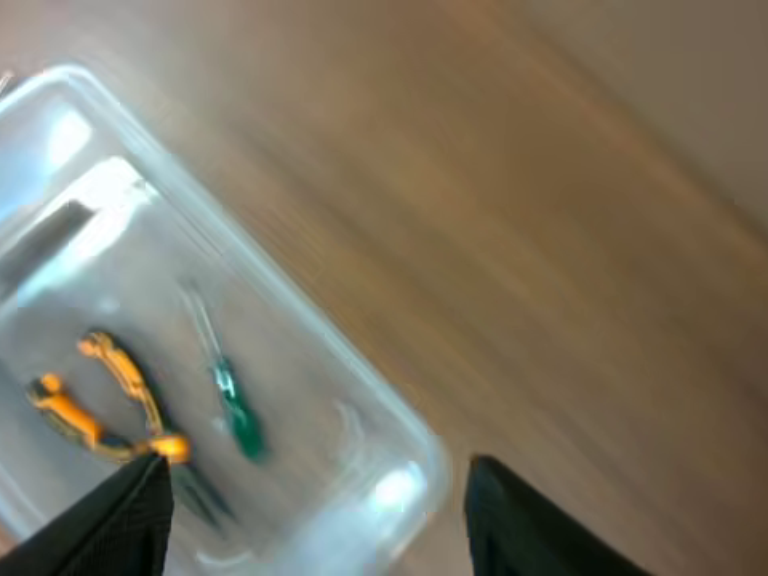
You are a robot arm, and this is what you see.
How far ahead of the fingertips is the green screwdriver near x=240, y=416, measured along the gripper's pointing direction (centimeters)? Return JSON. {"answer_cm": 23.1}
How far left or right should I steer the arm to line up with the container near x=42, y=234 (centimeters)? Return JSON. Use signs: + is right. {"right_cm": -20.9}
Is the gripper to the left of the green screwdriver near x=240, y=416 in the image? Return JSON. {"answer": false}
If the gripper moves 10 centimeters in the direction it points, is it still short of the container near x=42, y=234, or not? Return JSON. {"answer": true}
